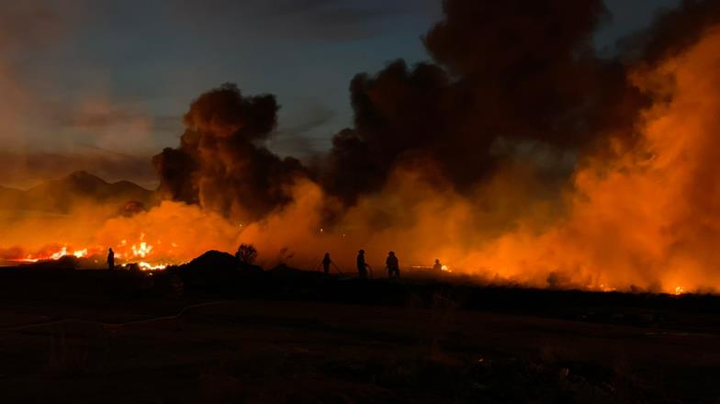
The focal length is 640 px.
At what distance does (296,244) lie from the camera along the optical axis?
53875 millimetres

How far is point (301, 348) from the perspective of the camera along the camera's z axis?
12.6m

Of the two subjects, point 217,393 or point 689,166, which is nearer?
point 217,393

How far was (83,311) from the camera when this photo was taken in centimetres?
1983

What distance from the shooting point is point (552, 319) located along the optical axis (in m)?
19.2

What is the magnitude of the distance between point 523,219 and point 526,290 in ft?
78.7

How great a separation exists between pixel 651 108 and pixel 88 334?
2871 centimetres

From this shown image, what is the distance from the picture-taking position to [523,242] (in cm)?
4088

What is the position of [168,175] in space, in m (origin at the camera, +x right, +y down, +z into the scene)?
(-18.70, -2.56, 62.22)

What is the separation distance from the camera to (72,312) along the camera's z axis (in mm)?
19391

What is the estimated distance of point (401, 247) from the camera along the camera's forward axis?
6200 centimetres

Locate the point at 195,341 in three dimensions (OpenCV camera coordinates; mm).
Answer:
(-3440, 2903, 13297)

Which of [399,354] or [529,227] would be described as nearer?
[399,354]

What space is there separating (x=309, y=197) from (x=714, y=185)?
32.1 m

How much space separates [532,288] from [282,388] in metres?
24.4

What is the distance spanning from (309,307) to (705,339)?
12328 millimetres

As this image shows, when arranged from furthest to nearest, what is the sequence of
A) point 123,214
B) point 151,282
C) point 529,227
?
point 123,214 > point 529,227 > point 151,282

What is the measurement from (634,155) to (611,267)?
6.10 meters

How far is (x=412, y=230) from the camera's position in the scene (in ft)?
203

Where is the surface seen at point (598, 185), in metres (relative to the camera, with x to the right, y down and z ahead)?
(12.90, -0.87, 34.50)

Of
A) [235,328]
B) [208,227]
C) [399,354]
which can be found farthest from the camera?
[208,227]

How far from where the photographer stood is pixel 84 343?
12305 mm

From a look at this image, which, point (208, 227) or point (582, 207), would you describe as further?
point (208, 227)
